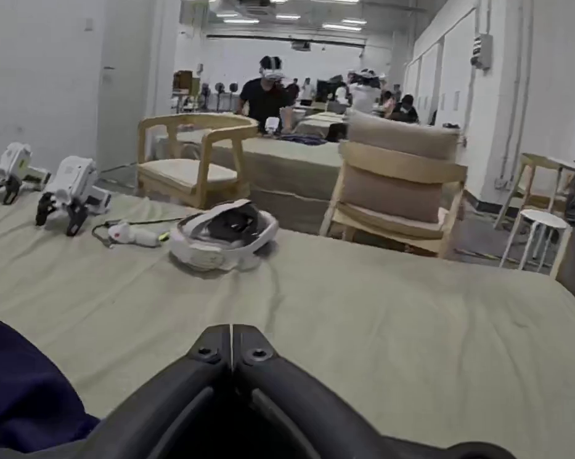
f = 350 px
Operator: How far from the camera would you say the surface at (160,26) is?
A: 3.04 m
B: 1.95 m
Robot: A
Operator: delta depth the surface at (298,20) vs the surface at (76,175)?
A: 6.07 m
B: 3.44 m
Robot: A
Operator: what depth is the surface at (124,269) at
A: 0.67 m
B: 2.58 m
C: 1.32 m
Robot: A
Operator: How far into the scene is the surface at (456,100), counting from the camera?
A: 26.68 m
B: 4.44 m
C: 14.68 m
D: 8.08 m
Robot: B
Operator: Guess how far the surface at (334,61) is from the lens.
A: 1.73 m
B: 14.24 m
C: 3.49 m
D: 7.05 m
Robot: D
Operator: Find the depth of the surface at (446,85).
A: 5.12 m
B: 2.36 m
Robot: A
